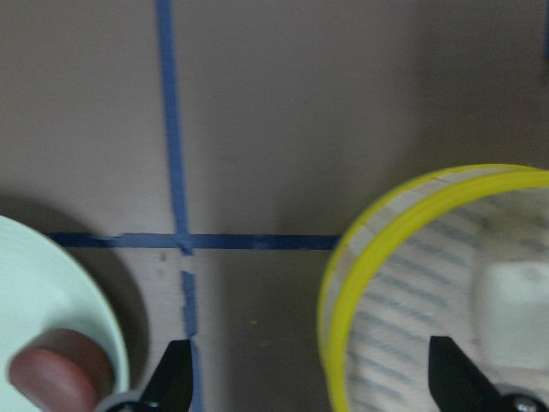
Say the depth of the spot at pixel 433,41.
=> I'd say 25.1 centimeters.
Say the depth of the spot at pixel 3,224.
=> I'd say 24.8 centimeters.
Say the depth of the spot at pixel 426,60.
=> I'd say 25.2 centimeters.
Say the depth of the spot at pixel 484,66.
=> I'd say 25.3 centimeters.
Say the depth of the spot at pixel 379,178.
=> I'd say 26.2 centimeters.
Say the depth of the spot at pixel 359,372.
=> I'd say 24.6 centimeters.
